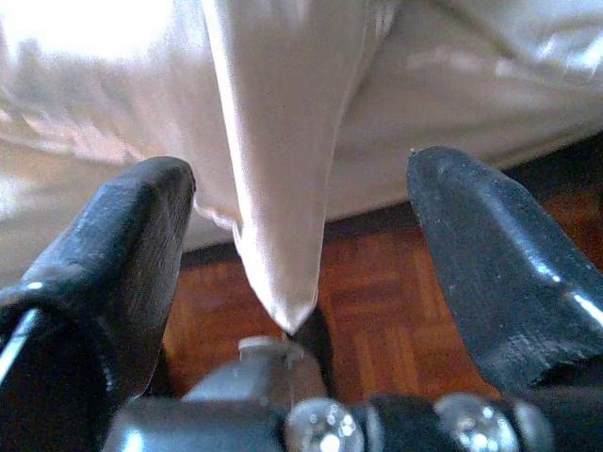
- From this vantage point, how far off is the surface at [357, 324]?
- approx. 25.7 inches
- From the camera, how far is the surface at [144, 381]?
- approx. 2.7 inches
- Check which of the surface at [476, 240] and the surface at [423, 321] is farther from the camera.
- the surface at [423, 321]
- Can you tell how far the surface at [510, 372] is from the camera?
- approx. 2.4 inches
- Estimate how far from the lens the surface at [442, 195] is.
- approx. 3.1 inches
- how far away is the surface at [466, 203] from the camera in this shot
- approx. 2.8 inches
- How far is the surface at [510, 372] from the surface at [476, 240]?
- approx. 0.9 inches
